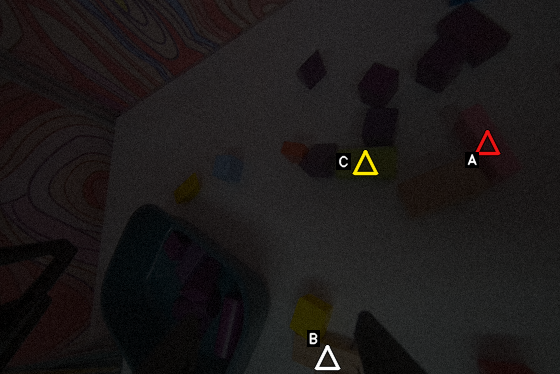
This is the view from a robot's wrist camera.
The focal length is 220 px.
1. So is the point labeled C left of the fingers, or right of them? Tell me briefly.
Should be right.
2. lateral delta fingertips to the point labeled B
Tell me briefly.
That's 0.049 meters to the right.
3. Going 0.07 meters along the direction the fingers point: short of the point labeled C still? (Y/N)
Y
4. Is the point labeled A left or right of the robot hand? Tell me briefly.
right
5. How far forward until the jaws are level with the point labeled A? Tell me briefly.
Something like 0.123 meters.
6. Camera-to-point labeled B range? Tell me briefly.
It's 0.218 meters away.
